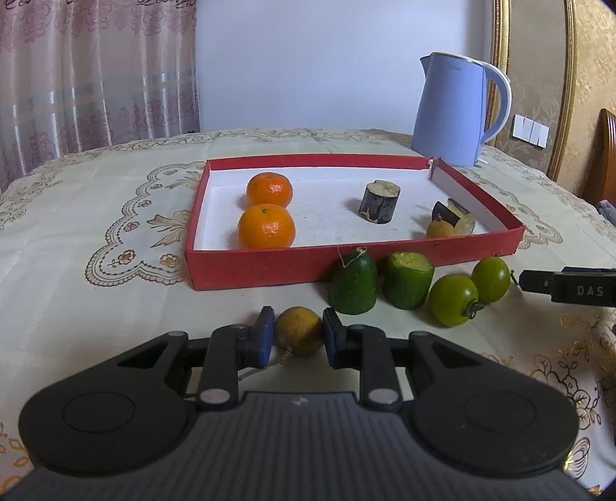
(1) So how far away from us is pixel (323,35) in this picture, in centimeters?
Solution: 92.2 centimeters
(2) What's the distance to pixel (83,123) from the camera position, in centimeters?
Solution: 69.3 centimeters
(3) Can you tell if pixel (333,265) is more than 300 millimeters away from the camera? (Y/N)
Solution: N
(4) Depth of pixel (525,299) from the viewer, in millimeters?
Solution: 192 millimeters
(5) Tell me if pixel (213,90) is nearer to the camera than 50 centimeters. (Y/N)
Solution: N
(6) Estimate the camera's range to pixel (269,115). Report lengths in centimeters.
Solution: 116.2 centimeters
